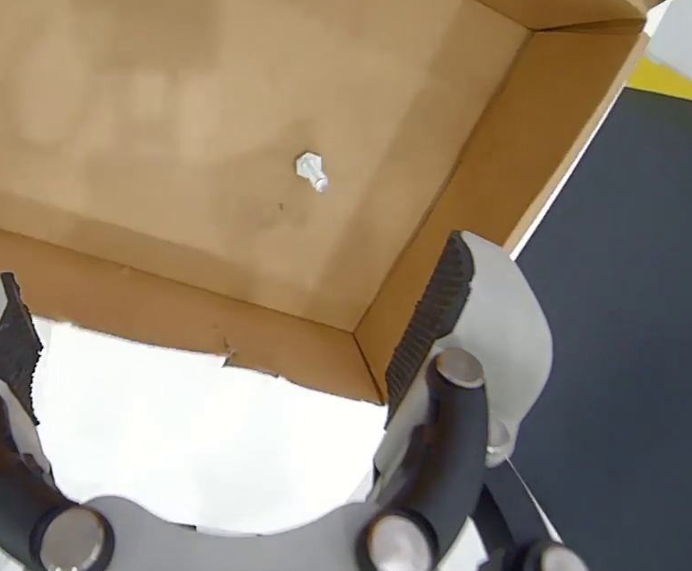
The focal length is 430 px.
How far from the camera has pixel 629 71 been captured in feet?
0.614

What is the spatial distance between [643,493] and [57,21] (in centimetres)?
93.2

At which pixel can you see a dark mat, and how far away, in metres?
(676, 332), 0.779 metres

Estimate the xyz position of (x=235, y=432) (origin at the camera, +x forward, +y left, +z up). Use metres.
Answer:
(0.341, 0.089, -0.118)

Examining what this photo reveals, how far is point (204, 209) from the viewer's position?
23.5 cm

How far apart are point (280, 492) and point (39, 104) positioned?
354 mm

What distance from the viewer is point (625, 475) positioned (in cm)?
78.5

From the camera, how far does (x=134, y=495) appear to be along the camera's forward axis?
353mm

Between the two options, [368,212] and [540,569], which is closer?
[540,569]

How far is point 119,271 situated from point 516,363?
217 mm

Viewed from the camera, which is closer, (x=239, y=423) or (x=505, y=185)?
(x=505, y=185)

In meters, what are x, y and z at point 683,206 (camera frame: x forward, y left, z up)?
(0.823, -0.564, 0.134)

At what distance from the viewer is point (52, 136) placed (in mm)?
192

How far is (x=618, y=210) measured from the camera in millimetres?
929

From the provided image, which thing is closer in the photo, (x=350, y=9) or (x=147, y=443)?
(x=350, y=9)

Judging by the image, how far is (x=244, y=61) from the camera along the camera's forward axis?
0.659 feet

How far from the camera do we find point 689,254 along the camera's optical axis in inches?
31.16

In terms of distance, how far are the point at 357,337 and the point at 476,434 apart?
0.220 meters
